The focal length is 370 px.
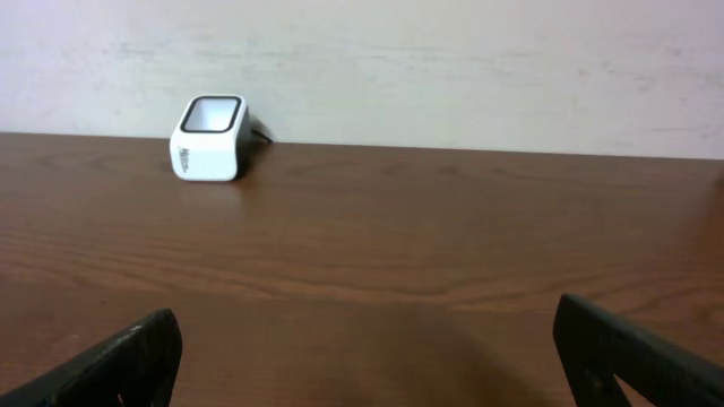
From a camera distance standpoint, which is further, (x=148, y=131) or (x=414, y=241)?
(x=148, y=131)

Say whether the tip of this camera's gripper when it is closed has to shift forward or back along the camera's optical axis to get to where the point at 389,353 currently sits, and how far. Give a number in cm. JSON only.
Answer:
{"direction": "forward", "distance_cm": 17.7}

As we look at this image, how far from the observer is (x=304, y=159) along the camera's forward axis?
21.62 inches

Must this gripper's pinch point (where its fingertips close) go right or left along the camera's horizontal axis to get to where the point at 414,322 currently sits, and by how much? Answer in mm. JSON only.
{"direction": "right", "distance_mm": 45}

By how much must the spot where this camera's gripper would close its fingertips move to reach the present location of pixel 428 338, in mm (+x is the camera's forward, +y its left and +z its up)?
(188, -54, -71)

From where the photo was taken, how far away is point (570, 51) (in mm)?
501

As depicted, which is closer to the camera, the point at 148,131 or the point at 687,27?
the point at 687,27

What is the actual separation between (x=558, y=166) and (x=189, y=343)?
52.3 centimetres

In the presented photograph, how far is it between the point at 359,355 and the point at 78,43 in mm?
618

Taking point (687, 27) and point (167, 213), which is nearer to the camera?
point (167, 213)

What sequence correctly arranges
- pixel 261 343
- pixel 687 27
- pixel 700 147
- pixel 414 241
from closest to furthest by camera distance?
pixel 261 343 < pixel 414 241 < pixel 687 27 < pixel 700 147

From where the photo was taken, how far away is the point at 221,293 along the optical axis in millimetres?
321

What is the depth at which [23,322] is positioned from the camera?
0.955ft

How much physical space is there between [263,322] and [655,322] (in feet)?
1.05

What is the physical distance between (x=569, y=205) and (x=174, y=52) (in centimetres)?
59.0

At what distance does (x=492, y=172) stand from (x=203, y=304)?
1.339ft

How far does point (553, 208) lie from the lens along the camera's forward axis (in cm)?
44.3

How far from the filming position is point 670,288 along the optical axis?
33.1cm

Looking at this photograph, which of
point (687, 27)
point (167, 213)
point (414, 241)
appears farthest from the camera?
point (687, 27)

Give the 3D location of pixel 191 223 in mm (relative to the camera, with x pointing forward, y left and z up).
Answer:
(409, 187, -24)

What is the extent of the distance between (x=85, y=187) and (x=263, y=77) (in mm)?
282

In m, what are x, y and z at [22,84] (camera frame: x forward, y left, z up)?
(0.588, 0.544, 0.190)

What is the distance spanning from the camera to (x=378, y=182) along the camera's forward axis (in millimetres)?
493

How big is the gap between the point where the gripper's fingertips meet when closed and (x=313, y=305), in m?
0.23

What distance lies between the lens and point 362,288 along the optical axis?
32.7cm

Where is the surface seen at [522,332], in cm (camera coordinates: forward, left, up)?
(28.8, -12.9, -10.3)

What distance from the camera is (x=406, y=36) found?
1.667 feet
